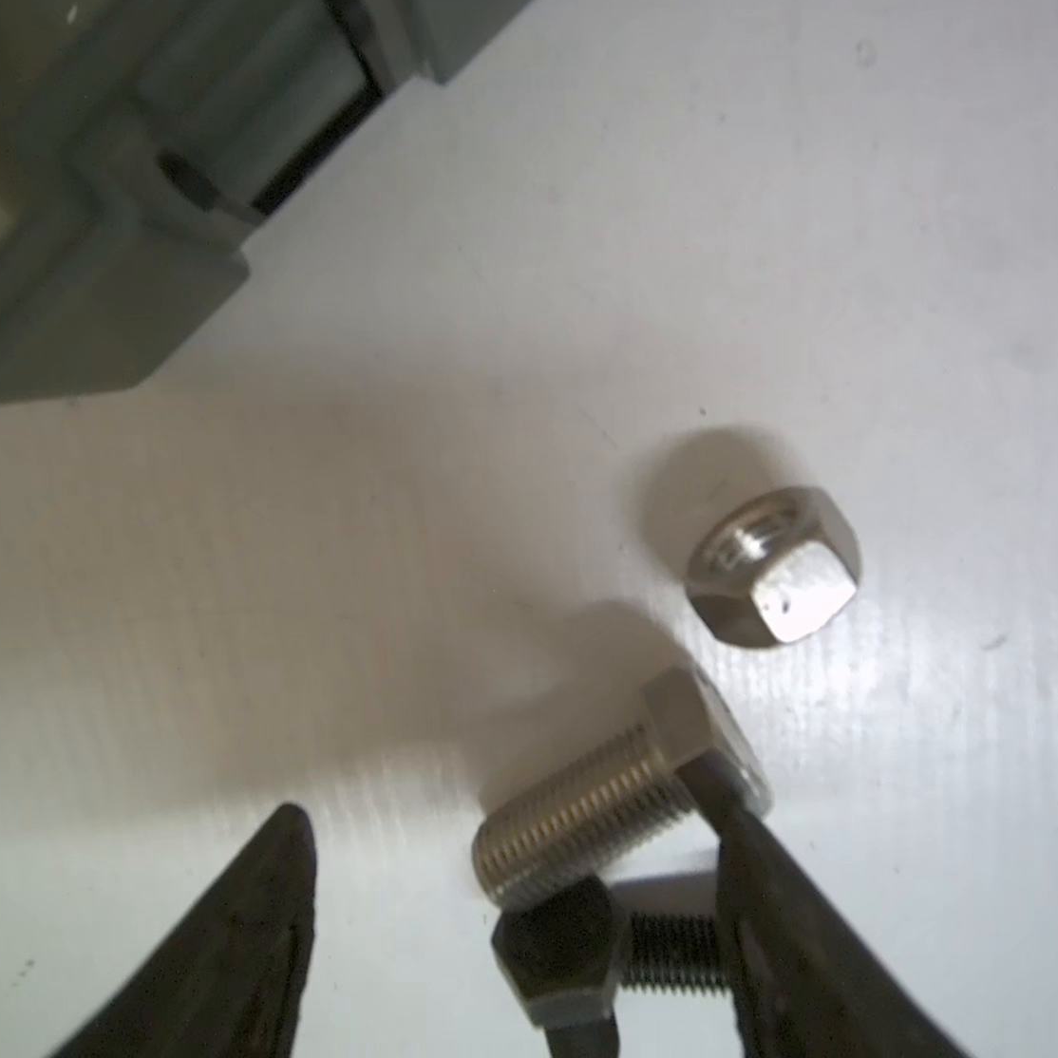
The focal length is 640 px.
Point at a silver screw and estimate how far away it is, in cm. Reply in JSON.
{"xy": [576, 808], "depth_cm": 11.1}
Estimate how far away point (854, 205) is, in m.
0.099
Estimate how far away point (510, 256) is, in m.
0.102
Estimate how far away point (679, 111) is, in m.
0.097
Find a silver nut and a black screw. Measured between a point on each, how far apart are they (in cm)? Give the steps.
Silver nut: at (776, 561), depth ≈ 8.7 cm
Black screw: at (576, 955), depth ≈ 10.7 cm
Difference across the image ≈ 6.9 cm
Depth difference = 10.7 − 8.7 = 2.0 cm
Total distance = √(difference across the image² + depth difference²) = √(6.9² + 2.0²) = 7.2 cm
